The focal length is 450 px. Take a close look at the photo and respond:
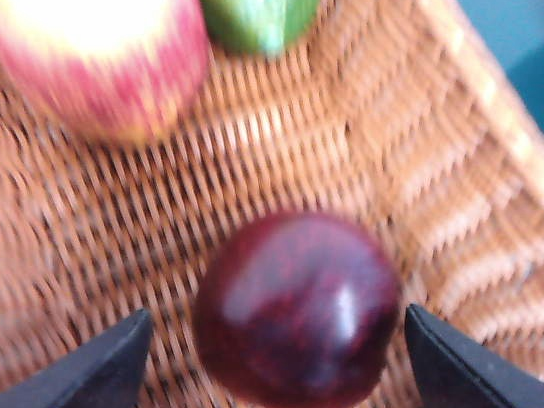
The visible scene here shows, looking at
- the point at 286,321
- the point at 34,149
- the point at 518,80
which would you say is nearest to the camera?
the point at 286,321

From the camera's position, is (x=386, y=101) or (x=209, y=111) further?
(x=209, y=111)

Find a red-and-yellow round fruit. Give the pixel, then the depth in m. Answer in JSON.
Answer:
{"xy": [98, 50], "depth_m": 0.138}

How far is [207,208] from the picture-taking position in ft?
0.616

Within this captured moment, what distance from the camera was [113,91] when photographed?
0.146 m

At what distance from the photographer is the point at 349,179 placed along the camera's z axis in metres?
0.194

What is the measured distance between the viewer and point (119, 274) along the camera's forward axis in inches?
7.03

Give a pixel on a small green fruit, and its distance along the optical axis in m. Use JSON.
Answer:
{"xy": [258, 5], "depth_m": 0.168}

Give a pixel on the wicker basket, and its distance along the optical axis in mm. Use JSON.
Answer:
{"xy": [471, 201], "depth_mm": 155}

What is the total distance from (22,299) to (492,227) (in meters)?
0.159

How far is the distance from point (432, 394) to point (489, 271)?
0.066 metres

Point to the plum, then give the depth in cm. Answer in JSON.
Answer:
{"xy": [296, 310], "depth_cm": 11.6}

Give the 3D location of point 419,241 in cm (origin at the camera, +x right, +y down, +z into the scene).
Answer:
(5.8, 1.5, 17.8)

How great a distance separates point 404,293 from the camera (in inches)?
7.07

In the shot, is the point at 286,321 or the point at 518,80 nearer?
the point at 286,321

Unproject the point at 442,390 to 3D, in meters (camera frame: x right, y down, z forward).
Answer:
(0.037, 0.041, 0.098)

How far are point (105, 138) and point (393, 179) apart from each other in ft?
0.368

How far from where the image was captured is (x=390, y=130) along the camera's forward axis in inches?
7.06

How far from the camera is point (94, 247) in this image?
0.181 meters

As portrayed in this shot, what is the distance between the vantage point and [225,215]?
0.614ft

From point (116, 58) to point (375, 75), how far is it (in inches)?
3.83
